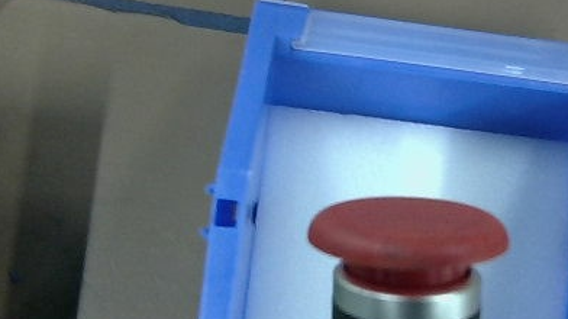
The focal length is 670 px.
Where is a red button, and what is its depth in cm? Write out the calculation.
Position in the image: (402, 245)
Endpoints: (315, 245), (507, 245)
Size in the image = 507 - 315 = 192 px
Actual size ~ 4.0 cm
Depth = focal length * actual size / size in the image = 670 * 4.0 / 192 = 14.0 cm
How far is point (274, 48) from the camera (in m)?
0.320
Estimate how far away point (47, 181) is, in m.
0.376
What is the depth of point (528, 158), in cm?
37.5
